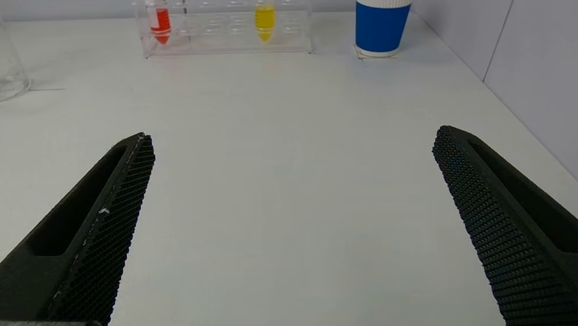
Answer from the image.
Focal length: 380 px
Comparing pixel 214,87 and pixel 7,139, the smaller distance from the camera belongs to pixel 7,139.
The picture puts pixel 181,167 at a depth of 33 centimeters.
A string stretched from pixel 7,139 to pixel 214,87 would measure 22 centimeters.
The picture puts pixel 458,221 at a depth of 28 centimeters.
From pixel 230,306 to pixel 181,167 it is 14 centimeters.
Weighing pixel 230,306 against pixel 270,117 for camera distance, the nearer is pixel 230,306.
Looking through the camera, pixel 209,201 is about 30 centimeters away.
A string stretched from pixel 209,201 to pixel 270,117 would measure 13 centimeters.
